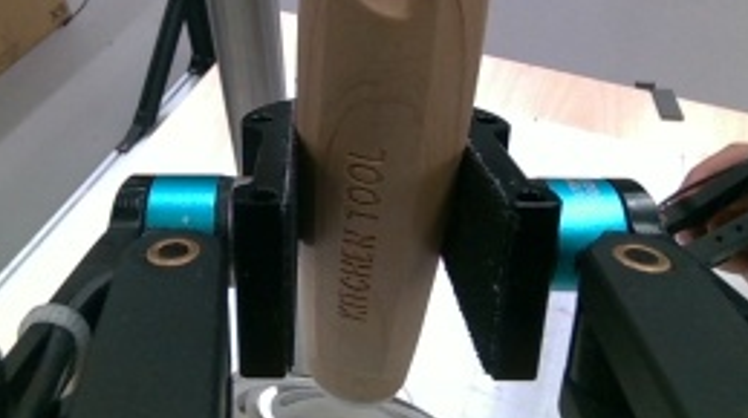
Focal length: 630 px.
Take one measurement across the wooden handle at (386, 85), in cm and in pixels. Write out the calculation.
True span: about 2.4 cm
Edges: (299, 77), (472, 93)
Apparent span = sqrt((472 - 299)^2 + (93 - 77)^2) = 174 px
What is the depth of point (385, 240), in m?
0.096
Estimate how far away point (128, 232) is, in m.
0.082
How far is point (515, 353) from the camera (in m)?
0.084
